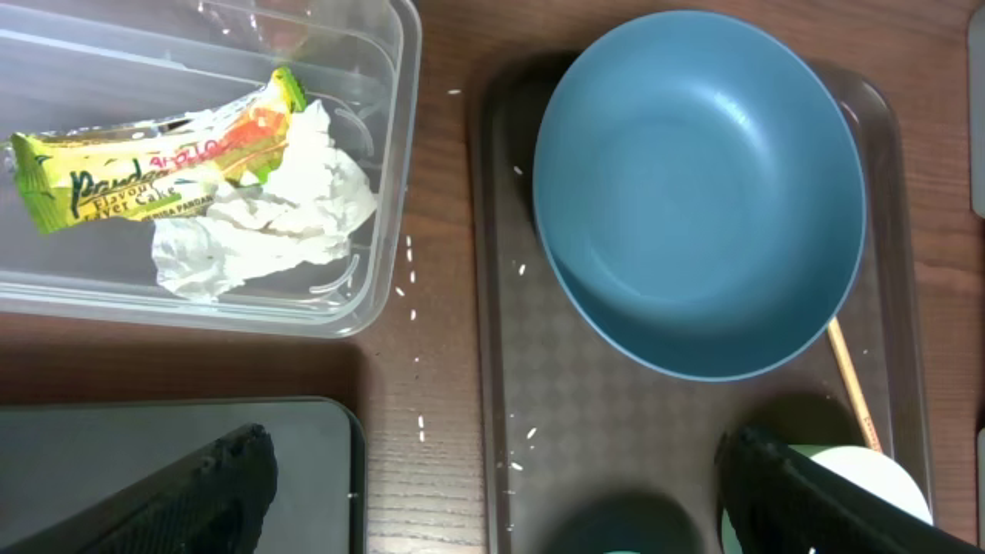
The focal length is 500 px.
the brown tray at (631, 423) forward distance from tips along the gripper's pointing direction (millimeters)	161
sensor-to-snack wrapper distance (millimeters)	227
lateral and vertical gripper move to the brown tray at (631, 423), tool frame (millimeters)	right by 82, down by 139
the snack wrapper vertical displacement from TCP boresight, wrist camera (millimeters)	up by 16
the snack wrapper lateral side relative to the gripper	left
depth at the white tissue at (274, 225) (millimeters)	233
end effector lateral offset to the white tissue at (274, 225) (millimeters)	left by 103
